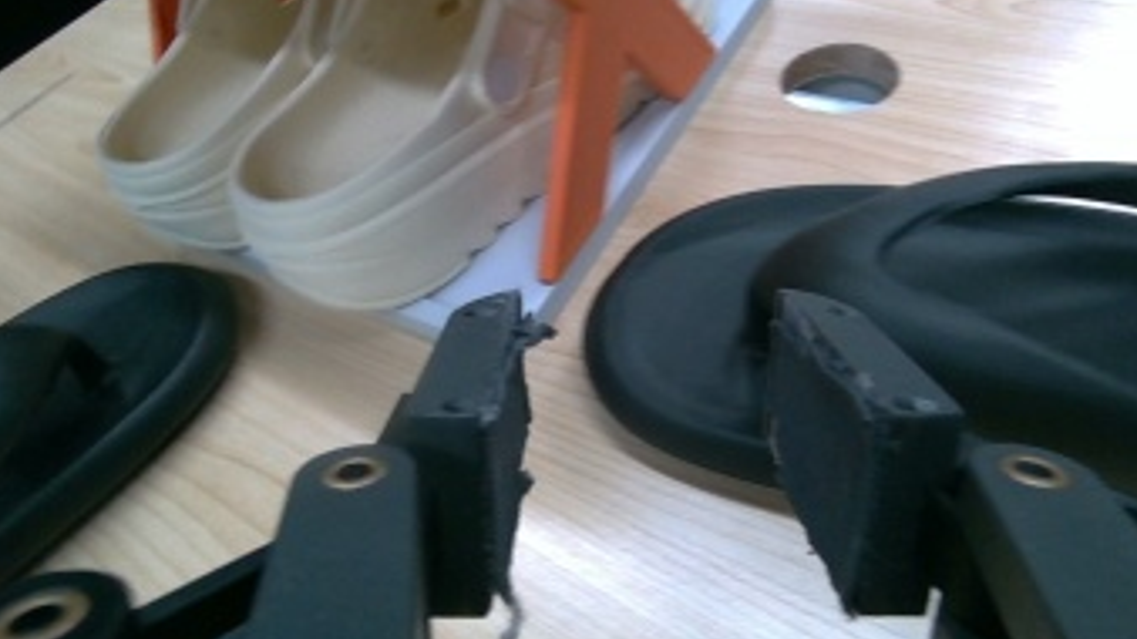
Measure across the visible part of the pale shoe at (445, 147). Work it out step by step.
Actual size ~ 9.7 cm
Edges: (318, 64), (526, 201)
Size in pixels = sqrt((526 - 318)**2 + (201 - 64)**2) = 249 px
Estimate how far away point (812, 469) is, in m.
0.09
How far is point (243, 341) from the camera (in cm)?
29.6
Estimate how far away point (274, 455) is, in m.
0.26
